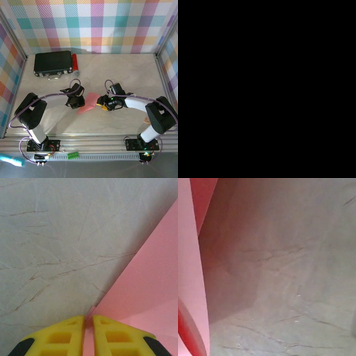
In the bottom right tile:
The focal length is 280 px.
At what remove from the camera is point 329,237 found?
95 mm

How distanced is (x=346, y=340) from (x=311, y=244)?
3.8cm

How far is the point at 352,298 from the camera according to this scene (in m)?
0.098

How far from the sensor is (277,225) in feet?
0.352

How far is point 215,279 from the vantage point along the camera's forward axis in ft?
0.476

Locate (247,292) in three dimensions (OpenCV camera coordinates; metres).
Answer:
(-0.009, 0.012, 0.132)

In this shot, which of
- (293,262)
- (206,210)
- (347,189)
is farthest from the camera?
(206,210)

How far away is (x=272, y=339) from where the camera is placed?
0.132 metres

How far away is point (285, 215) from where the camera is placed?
10.3 centimetres

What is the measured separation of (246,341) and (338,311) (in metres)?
0.061

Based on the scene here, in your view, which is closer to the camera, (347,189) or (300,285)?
(347,189)

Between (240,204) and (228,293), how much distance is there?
0.048 meters

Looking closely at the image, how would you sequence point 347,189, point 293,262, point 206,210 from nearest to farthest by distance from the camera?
point 347,189 → point 293,262 → point 206,210

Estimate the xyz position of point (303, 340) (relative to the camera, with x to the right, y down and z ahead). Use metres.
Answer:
(0.016, 0.032, 0.119)

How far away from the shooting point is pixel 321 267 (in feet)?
0.332

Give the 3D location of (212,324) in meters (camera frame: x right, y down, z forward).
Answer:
(-0.032, 0.034, 0.162)

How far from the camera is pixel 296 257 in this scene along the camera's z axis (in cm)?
10.7

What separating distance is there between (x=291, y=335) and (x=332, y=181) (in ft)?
0.215

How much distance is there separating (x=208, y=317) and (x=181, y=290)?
2.3 cm

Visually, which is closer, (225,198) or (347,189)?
(347,189)

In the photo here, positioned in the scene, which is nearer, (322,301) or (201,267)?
(322,301)

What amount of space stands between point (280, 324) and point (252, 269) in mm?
28

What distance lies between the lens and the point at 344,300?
0.100 m
